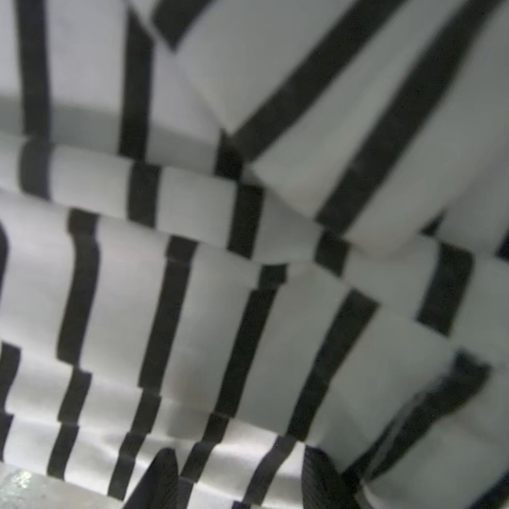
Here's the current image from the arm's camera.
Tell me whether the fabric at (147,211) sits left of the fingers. Yes
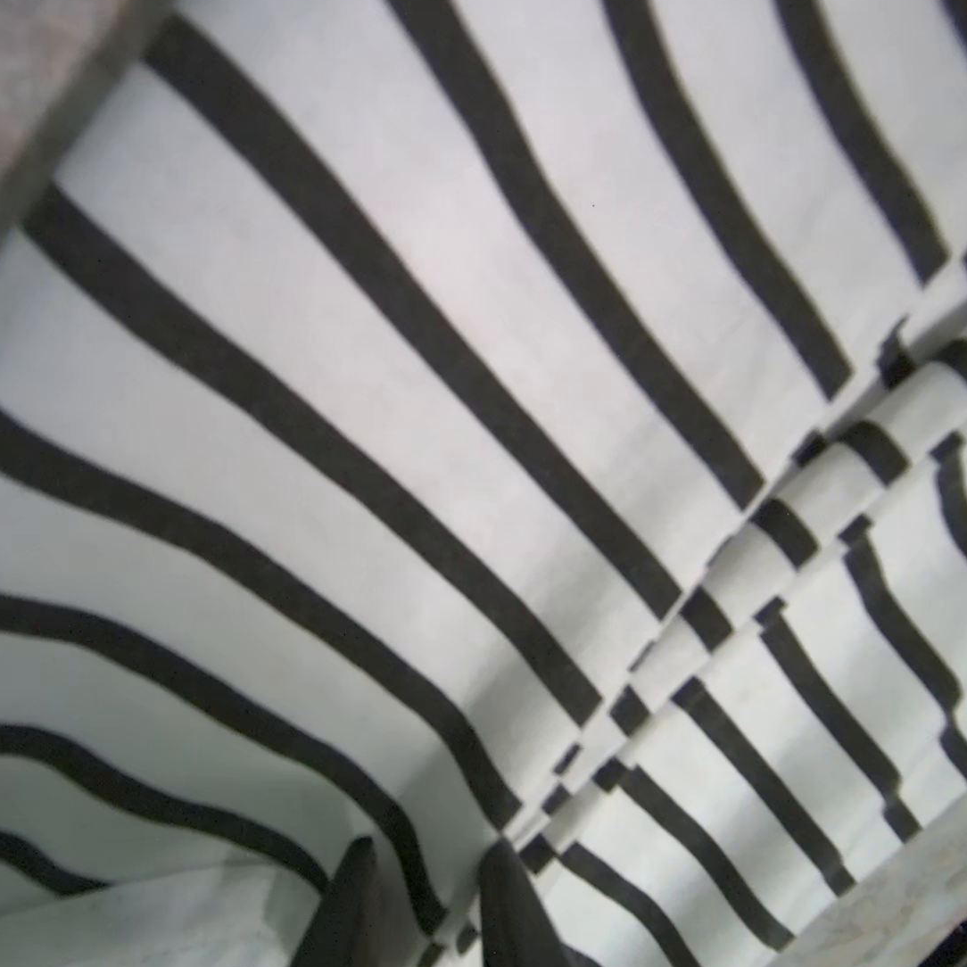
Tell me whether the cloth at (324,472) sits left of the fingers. Yes
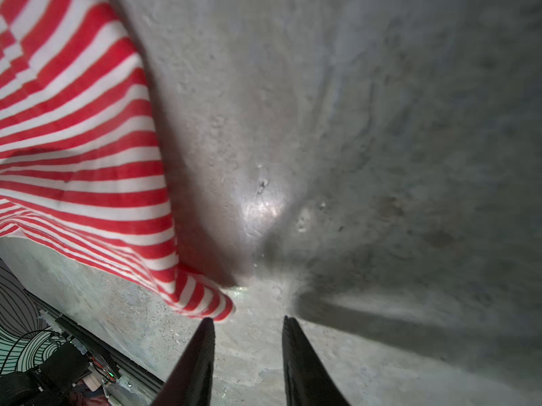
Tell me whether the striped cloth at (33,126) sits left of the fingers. Yes
